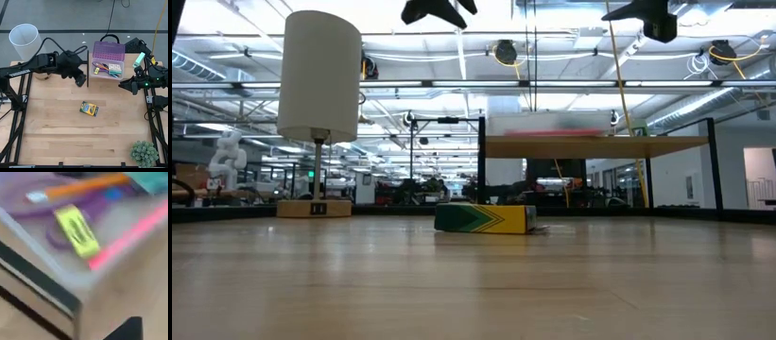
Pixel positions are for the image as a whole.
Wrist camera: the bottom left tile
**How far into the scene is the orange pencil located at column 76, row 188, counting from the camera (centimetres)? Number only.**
31.0

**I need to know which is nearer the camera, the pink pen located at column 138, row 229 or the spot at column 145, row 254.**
pink pen located at column 138, row 229

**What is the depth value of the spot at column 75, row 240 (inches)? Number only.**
11.3

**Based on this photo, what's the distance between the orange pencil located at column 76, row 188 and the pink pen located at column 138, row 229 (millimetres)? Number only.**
69

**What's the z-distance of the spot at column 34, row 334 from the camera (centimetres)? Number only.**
41.4

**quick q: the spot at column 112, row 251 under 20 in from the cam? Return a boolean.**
true

